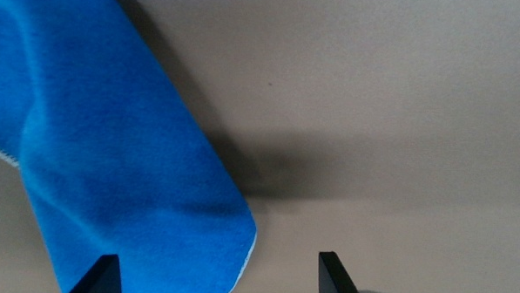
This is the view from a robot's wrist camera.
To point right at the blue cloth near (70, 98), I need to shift 0.06 m left and 0.08 m up.
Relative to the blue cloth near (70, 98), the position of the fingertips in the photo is lower.
